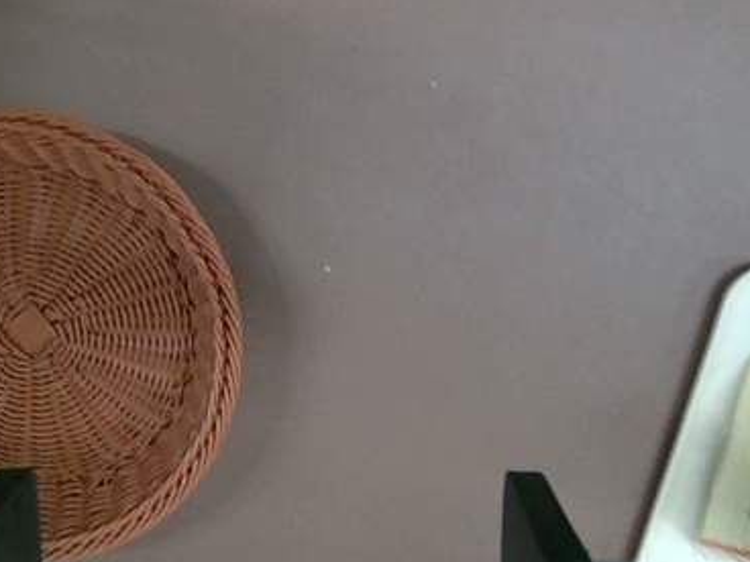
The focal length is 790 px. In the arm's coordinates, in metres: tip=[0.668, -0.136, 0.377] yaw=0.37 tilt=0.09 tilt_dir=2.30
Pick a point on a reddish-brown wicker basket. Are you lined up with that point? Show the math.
Reddish-brown wicker basket: pixel (11, 296)
Where the gripper would land: (333, 263)
Error right in the image ≈ -0.216 m
Error up in the image ≈ -0.019 m
Image right, in the arm's axes = (cos(yaw), sin(yaw)) = (cos(0.37), sin(0.37)) = (0.932, 0.362)
Image up, in the arm's axes = (-sin(yaw), cos(yaw)) = (-0.362, 0.932)
Move = error right × image right + error up × image up = -0.216 × (0.932, 0.362) + (-0.019) × (-0.362, 0.932) = (-0.194, -0.096) m
Target = tip + move = (0.668, -0.136) + (-0.194, -0.096) = (0.474, -0.232) m
Distance to move = √((-0.194)² + (-0.096)²) = 0.216 m
Lined up (within 0.02 m)? 0.216 ≥ 0.02, so no
